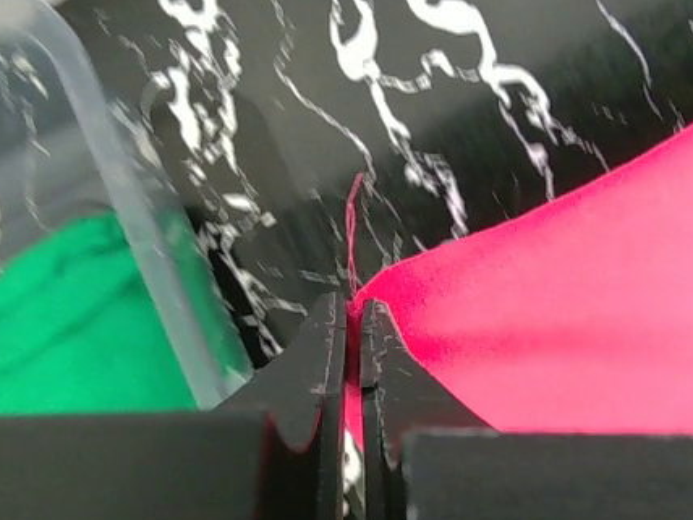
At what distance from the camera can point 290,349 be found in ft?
0.360

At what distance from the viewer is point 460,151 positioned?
0.275 meters

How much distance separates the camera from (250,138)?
0.297m

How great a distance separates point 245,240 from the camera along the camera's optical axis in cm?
30.1

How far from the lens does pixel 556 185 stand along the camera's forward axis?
265mm

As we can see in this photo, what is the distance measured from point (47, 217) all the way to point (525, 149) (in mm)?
235

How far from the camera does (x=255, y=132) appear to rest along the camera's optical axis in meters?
0.296

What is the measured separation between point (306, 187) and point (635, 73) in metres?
0.150

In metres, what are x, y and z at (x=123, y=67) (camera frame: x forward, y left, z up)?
(0.309, 0.109, 0.095)

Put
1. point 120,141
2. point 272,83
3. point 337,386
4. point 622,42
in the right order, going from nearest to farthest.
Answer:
point 337,386 < point 120,141 < point 622,42 < point 272,83

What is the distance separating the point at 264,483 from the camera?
0.126 feet

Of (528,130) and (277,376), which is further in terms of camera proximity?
(528,130)

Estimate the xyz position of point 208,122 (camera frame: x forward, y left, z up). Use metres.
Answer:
(0.301, 0.066, 0.066)

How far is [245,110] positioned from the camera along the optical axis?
296 millimetres

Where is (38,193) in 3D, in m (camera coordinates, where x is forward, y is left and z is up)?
(0.322, 0.156, 0.034)

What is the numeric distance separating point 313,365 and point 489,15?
0.216 metres

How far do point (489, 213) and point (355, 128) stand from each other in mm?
71

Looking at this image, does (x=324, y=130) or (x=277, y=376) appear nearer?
(x=277, y=376)

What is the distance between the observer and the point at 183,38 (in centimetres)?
30.1

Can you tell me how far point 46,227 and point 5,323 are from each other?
5.1cm

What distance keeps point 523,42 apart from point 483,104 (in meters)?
0.031

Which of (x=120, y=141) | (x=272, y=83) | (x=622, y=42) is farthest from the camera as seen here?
(x=272, y=83)

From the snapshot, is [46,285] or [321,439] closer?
[321,439]
